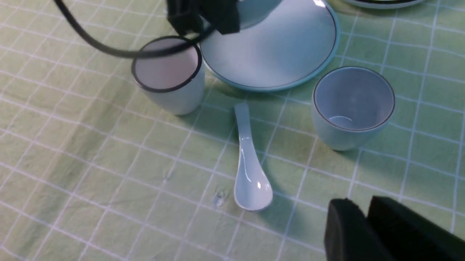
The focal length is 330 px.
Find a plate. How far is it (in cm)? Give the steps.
Location: (267, 58)
Edge pixels: (217, 77), (337, 20)
Size in the image = √((337 − 217)² + (77 − 20)²) = 133 px
Physical size ≈ 17.3 cm
Depth = focal length × physical size ÷ size in the image = 330 × 17.3 ÷ 133 = 42.9 cm
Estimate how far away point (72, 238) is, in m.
0.358
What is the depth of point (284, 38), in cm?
44.4
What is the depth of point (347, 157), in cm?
36.3
